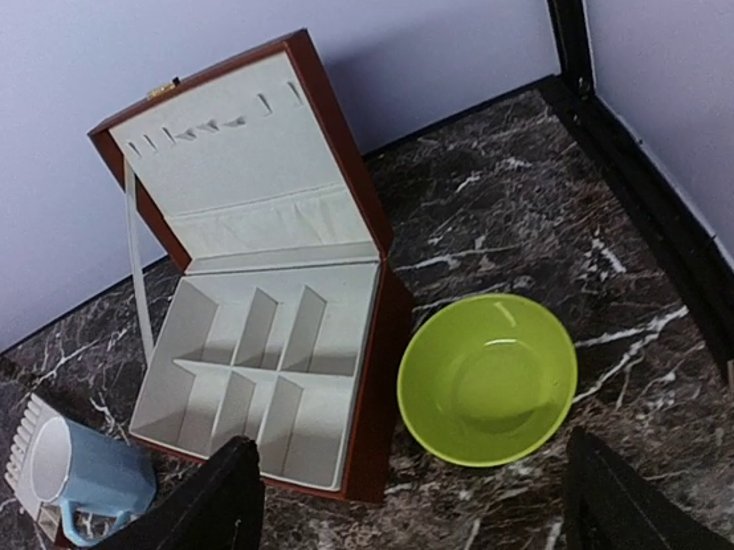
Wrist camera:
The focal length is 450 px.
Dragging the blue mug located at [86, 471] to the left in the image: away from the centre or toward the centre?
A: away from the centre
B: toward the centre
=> A
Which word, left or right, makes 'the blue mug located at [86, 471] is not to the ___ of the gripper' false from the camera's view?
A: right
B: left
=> B
